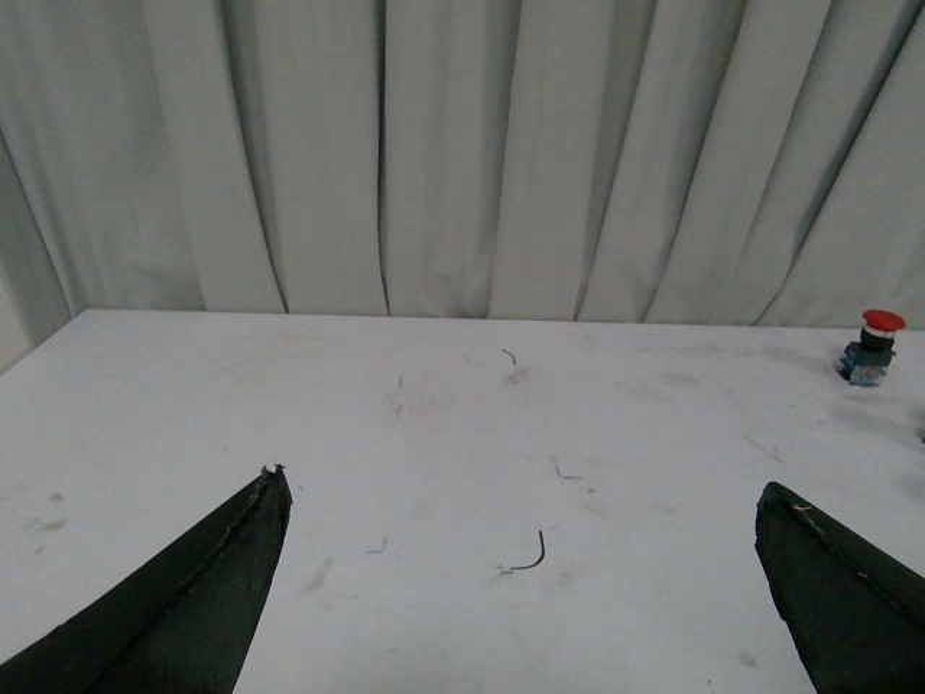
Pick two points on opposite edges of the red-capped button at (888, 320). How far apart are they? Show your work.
Real size: about 3.7 cm
Opposite edges: (866, 320), (905, 320)
Apparent size = 905 - 866 = 39 px
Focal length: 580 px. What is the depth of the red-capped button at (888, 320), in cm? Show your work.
Distance from the camera = focal length * real size / apparent size = 580 * 3.7 / 39 = 55.0 cm
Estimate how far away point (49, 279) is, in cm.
64.3
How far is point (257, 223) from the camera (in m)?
0.618
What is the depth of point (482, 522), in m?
0.428
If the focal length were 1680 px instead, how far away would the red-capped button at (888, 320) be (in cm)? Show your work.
Distance from the camera = focal length * real size / apparent size = 1680 * 3.7 / 39 = 159.4 cm
